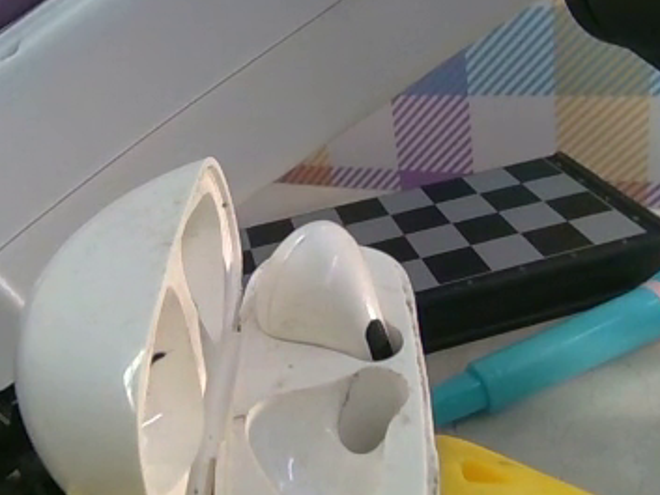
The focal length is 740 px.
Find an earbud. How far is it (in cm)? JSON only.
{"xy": [313, 290], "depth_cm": 8.0}
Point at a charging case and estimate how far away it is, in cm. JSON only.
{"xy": [163, 408], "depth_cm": 6.5}
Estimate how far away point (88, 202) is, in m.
0.135
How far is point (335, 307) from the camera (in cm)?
7.9
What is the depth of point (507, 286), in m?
0.507
